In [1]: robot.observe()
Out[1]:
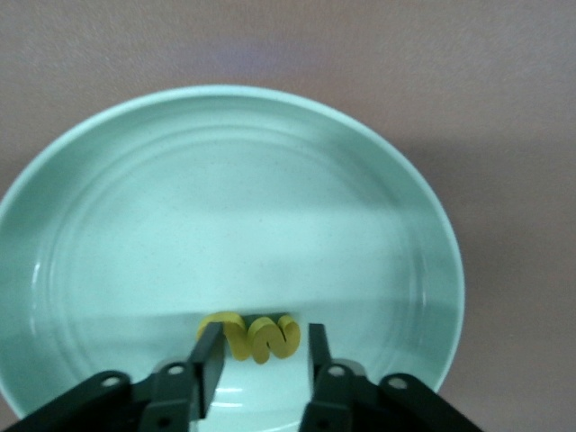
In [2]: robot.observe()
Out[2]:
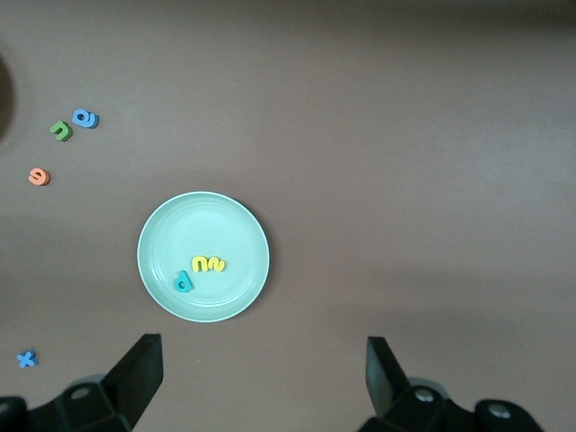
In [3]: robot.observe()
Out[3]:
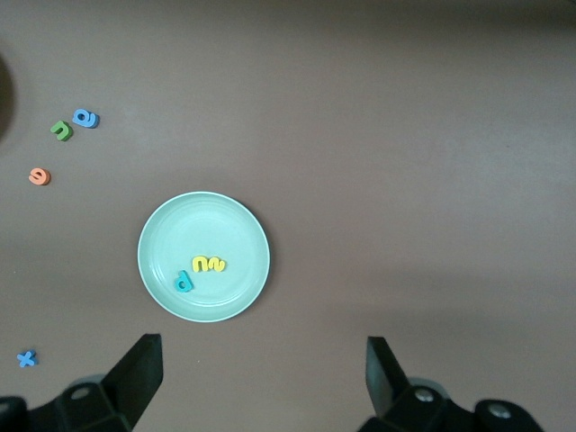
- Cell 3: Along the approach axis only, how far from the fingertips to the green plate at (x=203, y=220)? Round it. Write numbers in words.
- Thirty-seven centimetres.
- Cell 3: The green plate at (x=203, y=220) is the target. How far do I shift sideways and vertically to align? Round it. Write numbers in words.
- Twelve centimetres left and one centimetre up.
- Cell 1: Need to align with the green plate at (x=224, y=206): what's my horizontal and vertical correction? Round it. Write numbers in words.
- Two centimetres left and seven centimetres up.
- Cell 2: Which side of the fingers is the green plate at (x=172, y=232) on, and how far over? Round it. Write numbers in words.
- Seventeen centimetres left.
